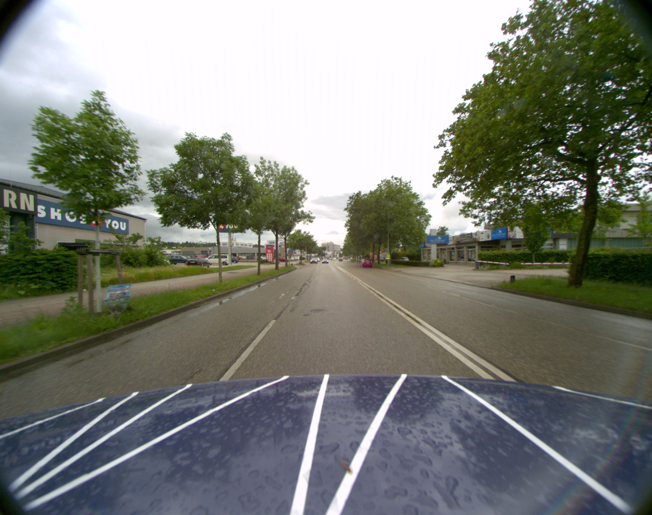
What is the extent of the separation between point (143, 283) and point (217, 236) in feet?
21.8

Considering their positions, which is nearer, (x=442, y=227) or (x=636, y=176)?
(x=636, y=176)

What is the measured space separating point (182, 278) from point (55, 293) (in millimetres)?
8327

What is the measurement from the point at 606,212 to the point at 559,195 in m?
2.66

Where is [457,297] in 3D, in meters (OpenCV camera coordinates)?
(5.48, 1.58, 9.61)

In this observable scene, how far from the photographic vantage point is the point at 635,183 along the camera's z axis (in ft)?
33.9

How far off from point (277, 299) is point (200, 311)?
9.41 feet

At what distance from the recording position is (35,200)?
56.2 ft

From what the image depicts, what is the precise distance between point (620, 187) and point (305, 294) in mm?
15757

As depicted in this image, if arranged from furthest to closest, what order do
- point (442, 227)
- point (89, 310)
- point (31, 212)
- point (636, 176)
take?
point (442, 227) > point (31, 212) > point (636, 176) > point (89, 310)

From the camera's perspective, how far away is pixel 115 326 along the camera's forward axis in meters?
5.31

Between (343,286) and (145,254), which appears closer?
(343,286)

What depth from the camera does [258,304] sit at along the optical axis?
8.59 metres

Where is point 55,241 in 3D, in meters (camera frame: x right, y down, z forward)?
(-40.17, -2.73, 33.83)

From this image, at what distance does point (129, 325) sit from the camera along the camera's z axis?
5527mm

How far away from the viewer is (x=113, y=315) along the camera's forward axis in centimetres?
569

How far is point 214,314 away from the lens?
23.7 feet

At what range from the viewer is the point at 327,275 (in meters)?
20.7

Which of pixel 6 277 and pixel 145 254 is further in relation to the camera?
pixel 145 254

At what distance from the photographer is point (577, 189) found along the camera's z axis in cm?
1088

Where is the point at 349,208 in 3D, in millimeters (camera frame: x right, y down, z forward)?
(4091, -9336, 41532)

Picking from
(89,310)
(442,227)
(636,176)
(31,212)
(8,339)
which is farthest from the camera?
(442,227)

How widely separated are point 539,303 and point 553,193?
7.78 meters
